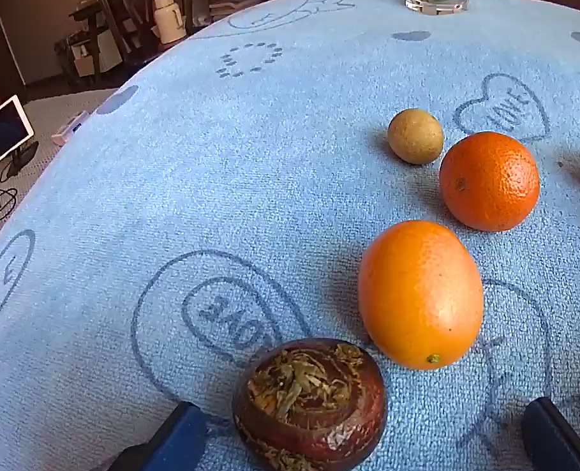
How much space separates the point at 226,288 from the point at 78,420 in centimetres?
7.5

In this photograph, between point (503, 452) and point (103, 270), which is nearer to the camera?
point (503, 452)

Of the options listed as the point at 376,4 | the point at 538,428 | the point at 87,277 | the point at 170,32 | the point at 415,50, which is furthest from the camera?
the point at 170,32

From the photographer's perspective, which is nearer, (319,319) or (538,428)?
(538,428)

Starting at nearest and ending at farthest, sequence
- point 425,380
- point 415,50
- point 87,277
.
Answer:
1. point 425,380
2. point 87,277
3. point 415,50

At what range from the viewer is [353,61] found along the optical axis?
0.846ft

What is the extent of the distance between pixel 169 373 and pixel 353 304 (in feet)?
0.220

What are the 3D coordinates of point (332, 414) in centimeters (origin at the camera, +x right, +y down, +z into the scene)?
(0.9, 4.2, 8.5)

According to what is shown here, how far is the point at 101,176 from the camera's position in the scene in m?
0.211

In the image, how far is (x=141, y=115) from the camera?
9.87 inches

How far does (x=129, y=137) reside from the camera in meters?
0.233

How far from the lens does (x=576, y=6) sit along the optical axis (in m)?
1.261

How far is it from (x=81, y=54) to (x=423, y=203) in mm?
3705

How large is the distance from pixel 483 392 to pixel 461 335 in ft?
0.074

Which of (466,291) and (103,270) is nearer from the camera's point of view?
(466,291)

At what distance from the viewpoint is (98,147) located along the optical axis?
23.5 centimetres

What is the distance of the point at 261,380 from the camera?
3.73 inches

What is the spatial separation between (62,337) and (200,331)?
0.064 meters

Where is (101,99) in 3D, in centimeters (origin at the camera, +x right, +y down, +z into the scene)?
(-76.3, -55.2, 137.6)

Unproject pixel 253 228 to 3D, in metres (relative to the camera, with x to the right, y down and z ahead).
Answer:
(-0.015, -0.003, 0.163)

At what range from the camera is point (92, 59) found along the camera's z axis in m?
2.788

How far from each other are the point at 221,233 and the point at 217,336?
49 mm

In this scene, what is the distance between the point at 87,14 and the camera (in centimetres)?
237.5
